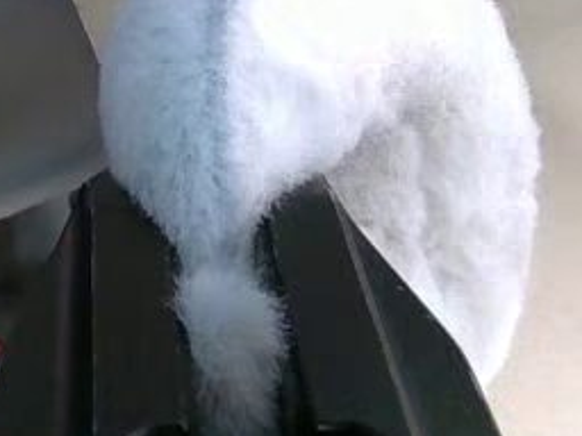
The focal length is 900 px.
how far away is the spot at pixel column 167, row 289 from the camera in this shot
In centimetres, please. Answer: That's 7.0 cm.
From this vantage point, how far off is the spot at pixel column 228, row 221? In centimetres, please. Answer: I'd say 7.3 cm.
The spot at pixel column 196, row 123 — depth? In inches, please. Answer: That's 2.9 in.
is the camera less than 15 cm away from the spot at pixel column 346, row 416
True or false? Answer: true
